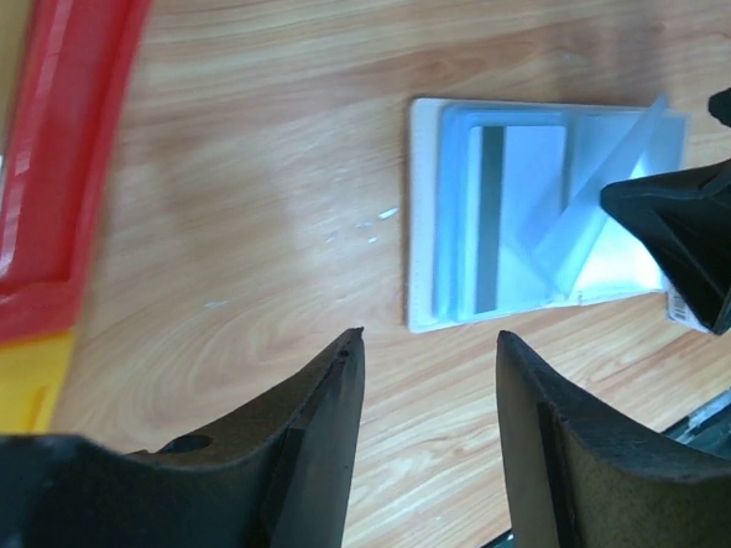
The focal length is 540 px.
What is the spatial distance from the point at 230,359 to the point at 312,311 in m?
0.038

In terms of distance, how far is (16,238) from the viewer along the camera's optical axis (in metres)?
0.149

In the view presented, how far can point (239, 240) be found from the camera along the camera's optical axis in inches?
8.37

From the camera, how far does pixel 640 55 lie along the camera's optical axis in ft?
0.851

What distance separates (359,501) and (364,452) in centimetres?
2.8

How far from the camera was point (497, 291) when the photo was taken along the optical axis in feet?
0.818

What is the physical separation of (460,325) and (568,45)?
144mm

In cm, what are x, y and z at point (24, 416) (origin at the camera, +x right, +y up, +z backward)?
(-9.9, -4.2, -16.8)

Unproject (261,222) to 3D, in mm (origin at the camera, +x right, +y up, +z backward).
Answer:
(-39, 20, -214)

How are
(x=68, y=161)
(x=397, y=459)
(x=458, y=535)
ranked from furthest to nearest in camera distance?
(x=458, y=535) > (x=397, y=459) > (x=68, y=161)

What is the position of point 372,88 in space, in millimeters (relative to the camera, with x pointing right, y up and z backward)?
(4, 74, -216)

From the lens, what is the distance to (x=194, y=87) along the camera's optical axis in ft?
0.636

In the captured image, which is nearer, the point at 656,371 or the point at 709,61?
the point at 709,61

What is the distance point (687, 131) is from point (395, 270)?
0.194m

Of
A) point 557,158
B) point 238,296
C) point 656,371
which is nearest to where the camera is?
point 238,296

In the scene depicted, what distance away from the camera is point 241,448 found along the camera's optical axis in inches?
2.87

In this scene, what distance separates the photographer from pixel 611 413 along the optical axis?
8.6 cm

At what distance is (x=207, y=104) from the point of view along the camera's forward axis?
0.197m

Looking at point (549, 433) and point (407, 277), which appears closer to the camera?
point (549, 433)

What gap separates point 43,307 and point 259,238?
7.8cm

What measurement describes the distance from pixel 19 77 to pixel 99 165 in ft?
0.139

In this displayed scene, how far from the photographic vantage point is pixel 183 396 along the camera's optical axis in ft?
0.724

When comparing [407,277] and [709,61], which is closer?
[407,277]
